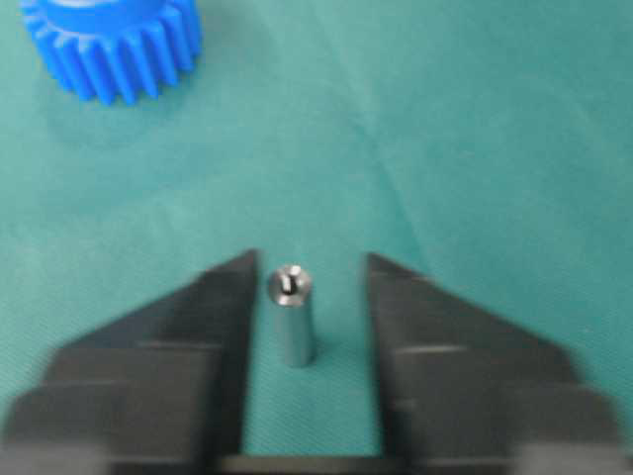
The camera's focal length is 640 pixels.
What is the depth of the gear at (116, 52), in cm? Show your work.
Real span: about 6.1 cm
Edges: (39, 52), (200, 52)
Span in the image = 200 - 39 = 161 px
Depth = focal length * real span / span in the image = 640 * 6.1 / 161 = 24.2 cm
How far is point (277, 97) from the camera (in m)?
0.26
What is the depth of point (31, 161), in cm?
24.3
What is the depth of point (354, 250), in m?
0.22
